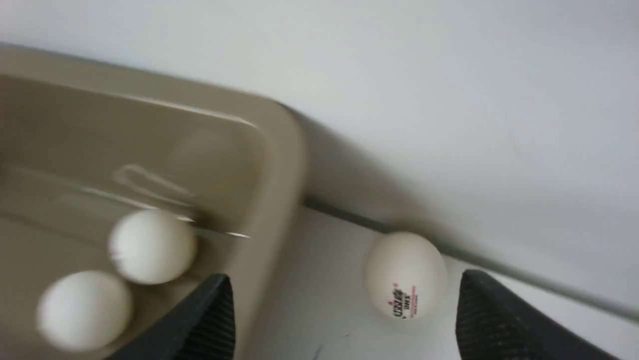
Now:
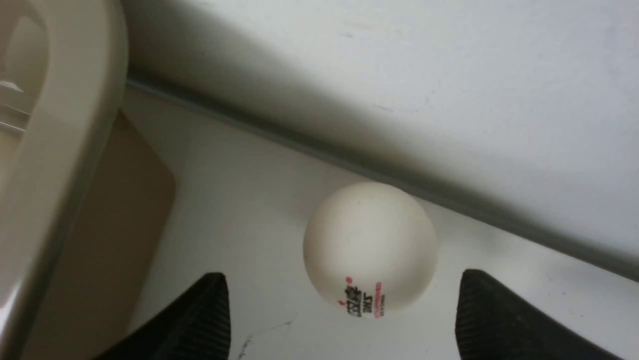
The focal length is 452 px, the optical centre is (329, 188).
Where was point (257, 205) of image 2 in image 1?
[326, 257]
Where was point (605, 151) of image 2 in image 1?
[527, 201]
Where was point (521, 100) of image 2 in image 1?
[484, 174]
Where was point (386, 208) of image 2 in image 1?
[417, 246]
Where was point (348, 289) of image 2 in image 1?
[395, 291]
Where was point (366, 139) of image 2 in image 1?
[402, 210]
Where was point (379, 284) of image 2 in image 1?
[414, 287]
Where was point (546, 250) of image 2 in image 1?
[517, 286]
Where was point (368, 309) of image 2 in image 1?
[407, 306]
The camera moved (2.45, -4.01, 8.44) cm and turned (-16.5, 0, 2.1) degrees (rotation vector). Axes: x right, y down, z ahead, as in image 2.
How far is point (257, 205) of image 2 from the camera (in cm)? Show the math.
In image 1: (326, 257)
Lens distortion: small
Corrected for the turn = (326, 257) rotated by (16.5, 0, -2.1) degrees = (326, 126)
Disparity in y = 126 − 205 = -79 px
Pixels from centre = 126 − 188 = -62 px
Depth = (focal length × move down − pixels from centre × move ahead) ÷ disparity = (452 × (-4.01) − (-62) × 8.44) ÷ (-79) = (-1812.52 − (-523.28)) ÷ (-79) = -1289.24 ÷ (-79) = 16.3 cm
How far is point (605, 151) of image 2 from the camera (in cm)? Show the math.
In image 1: (527, 201)
Lens distortion: small
Corrected for the turn = (527, 201) rotated by (16.5, 0, -2.1) degrees = (532, 60)
Disparity in y = 60 − 151 = -91 px
Pixels from centre = 60 − 188 = -128 px
Depth = (focal length × move down − pixels from centre × move ahead) ÷ disparity = (452 × (-4.01) − (-128) × 8.44) ÷ (-91) = (-1812.52 − (-1080.32)) ÷ (-91) = -732.2 ÷ (-91) = 8.0 cm
